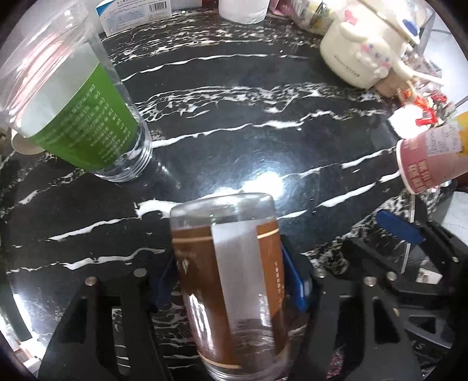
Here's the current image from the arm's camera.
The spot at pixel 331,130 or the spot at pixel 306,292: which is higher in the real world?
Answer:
spot at pixel 306,292
